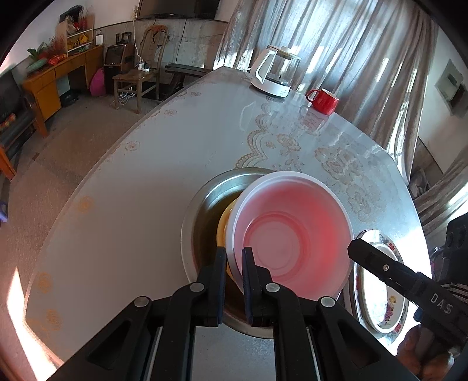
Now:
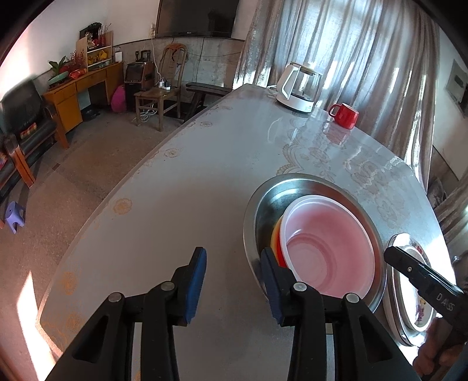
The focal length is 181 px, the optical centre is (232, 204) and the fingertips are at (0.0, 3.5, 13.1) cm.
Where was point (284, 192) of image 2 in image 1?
[230, 190]
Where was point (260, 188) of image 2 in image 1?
[206, 186]
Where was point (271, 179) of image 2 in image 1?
[221, 174]
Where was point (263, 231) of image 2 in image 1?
[208, 229]
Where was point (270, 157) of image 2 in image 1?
[233, 146]
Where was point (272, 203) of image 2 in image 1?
[214, 203]
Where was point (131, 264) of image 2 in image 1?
[94, 262]
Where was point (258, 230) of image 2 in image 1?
[199, 230]
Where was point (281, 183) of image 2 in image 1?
[230, 180]
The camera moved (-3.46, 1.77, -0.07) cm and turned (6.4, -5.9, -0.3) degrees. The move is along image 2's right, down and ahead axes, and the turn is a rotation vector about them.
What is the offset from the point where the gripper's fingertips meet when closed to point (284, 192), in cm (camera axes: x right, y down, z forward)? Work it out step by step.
Same point in image 1: (230, 190)
Lens distortion: small
Without the rotation = (230, 190) rotated by (-6.4, 5.9, 0.3) degrees = (249, 210)
Parallax in x = 249 - 284 = -35 px
Pixels from centre = 249 - 232 = 17 px
Depth = (focal length * move right - pixels from centre * move ahead) / parallax = (181 * (-3.46) - 17 * (-0.07)) / (-35) = (-626.26 - (-1.19)) / (-35) = -625.07 / (-35) = 17.9 cm
Right of the camera ≈ 5.4 cm
Down from the camera ≈ -1.3 cm
Offset = (right, down, depth) - fingertips = (5.4, -1.3, 17.9) - (0.0, 3.5, 13.1) = (5.4, -4.8, 4.8) cm
Is that point where the fingertips would close? no
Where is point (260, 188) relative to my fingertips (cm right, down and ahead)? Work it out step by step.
Same point in image 1: (206, 186)
Lens distortion: small
Without the rotation = (206, 186) rotated by (-6.4, 5.9, 0.3) degrees = (225, 206)
Parallax in x = 225 - 260 = -35 px
Pixels from centre = 225 - 232 = -7 px
Depth = (focal length * move right - pixels from centre * move ahead) / parallax = (181 * (-3.46) - (-7) * (-0.07)) / (-35) = (-626.26 - 0.49) / (-35) = -626.75 / (-35) = 17.9 cm
Right of the camera = (x - centre x) * depth / focal length = (260 - 232) * 17.9 / 181 = 2.8 cm
Down from the camera = (y - centre y) * depth / focal length = (188 - 204) * 17.9 / 181 = -1.6 cm
Offset = (right, down, depth) - fingertips = (2.8, -1.6, 17.9) - (0.0, 3.5, 13.1) = (2.8, -5.1, 4.8) cm
Is that point where the fingertips would close? no
